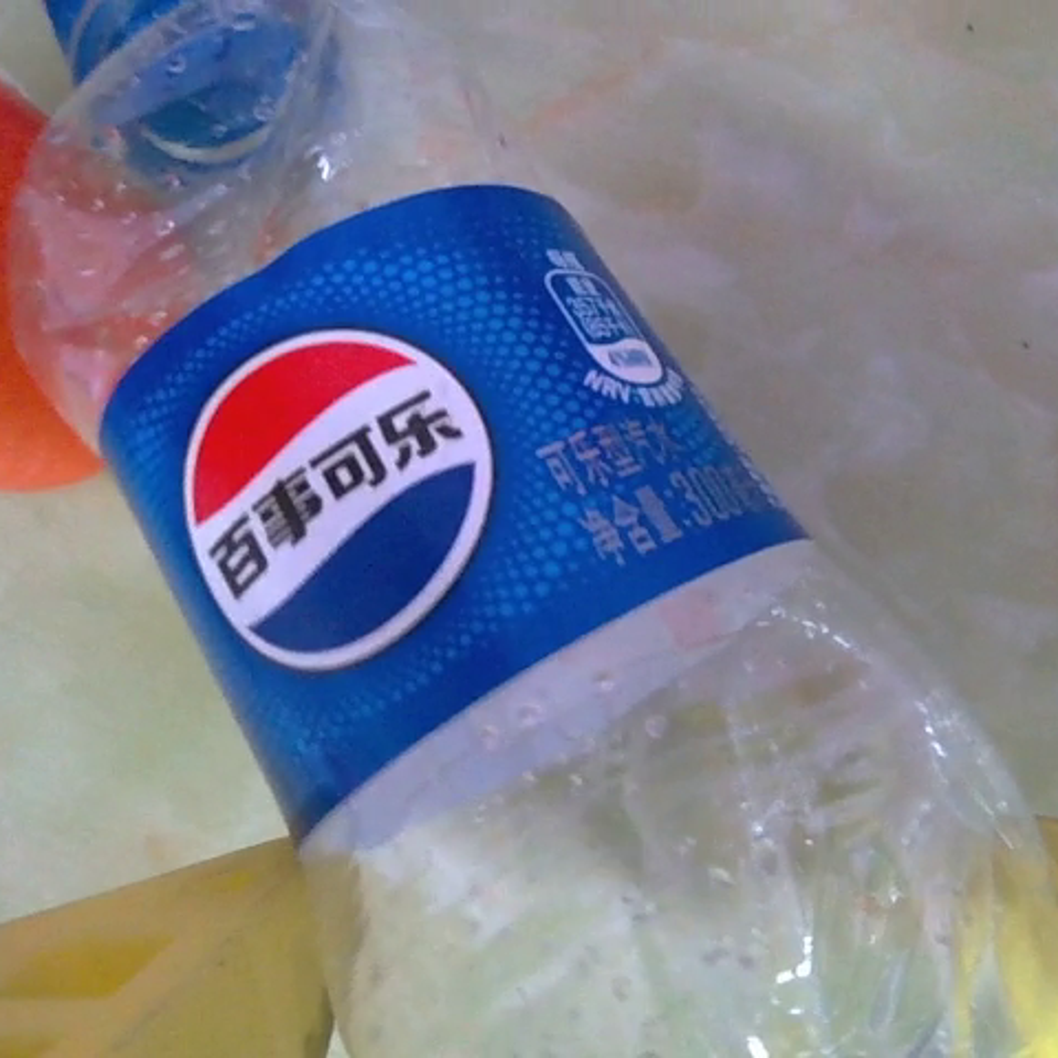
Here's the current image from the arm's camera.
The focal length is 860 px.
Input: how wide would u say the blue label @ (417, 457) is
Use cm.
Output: Probably around 5.1 cm.
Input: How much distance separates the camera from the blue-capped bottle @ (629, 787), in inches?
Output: I'd say 2.6 in.
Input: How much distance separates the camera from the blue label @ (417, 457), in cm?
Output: 7.2 cm from the camera.
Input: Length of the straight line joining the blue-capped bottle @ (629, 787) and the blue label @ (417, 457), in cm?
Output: About 3.2 cm, straight-line.
